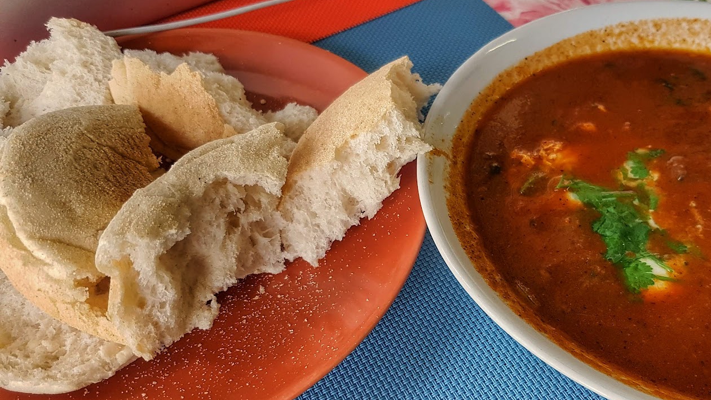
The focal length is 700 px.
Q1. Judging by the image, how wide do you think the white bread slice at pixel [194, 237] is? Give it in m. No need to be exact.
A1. 0.05

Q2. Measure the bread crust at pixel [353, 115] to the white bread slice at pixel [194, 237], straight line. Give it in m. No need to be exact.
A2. 0.07

